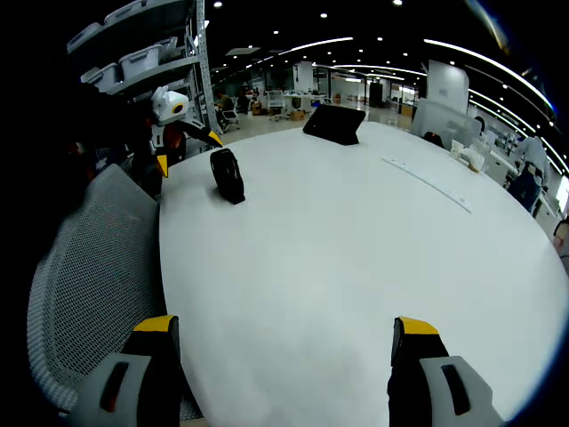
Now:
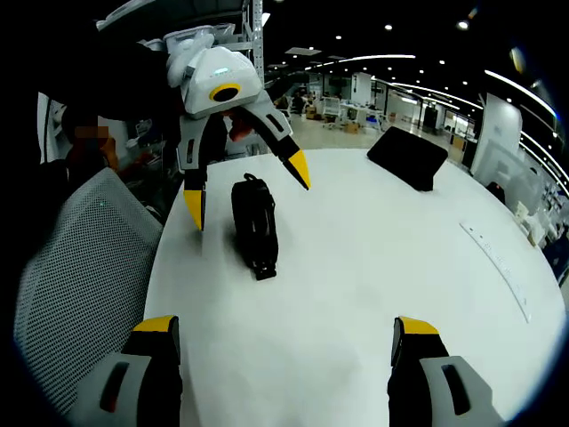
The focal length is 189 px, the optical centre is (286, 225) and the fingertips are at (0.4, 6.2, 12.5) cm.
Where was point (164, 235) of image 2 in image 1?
[162, 205]
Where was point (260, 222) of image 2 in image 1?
[230, 167]
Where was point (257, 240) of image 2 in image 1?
[230, 181]
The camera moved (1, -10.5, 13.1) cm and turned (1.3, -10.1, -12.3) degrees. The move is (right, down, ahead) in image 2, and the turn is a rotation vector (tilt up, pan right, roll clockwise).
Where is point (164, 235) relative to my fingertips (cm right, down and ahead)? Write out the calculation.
Same point in image 1: (162, 205)
Lens distortion: too large to triangulate
Estimated depth ≈ 27.6 cm
Right of the camera ≈ -20.9 cm
Down from the camera ≈ 1.6 cm
From the fingertips = (right, down, depth) - fingertips = (-20.9, 1.6, 27.6) - (0.4, 6.2, 12.5) = (-21.3, -4.6, 15.1) cm
Would the fingertips close on that exact spot? no
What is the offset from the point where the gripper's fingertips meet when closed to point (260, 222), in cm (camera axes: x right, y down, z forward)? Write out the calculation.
Same point in image 1: (230, 167)
Lens distortion: too large to triangulate
Estimated depth ≈ 19.7 cm
Right of the camera = (x - centre x) · depth / focal length = (260 - 286) · 19.7 / 189 = -2.7 cm
Down from the camera = (y - centre y) · depth / focal length = (222 - 225) · 19.7 / 189 = -0.3 cm
From the fingertips = (right, down, depth) - fingertips = (-2.7, -0.3, 19.7) - (0.4, 6.2, 12.5) = (-3.1, -6.5, 7.2) cm
Would the fingertips close on that exact spot? no
